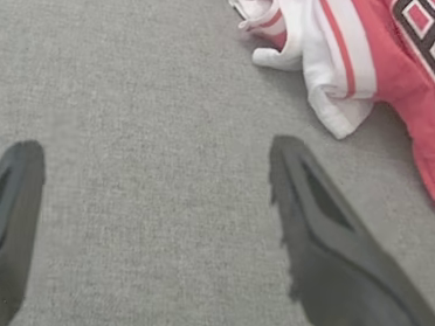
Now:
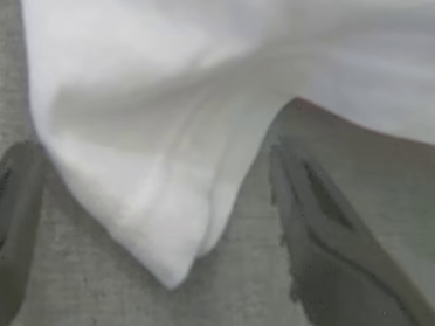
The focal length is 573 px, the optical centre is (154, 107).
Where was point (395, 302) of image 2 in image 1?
on the gripper
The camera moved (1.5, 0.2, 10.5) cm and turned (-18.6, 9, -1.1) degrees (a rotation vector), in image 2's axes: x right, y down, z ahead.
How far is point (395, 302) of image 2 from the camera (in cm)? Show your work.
In image 1: it moves with the camera, so can't triangulate
Depth by eye ≈ 7.1 cm
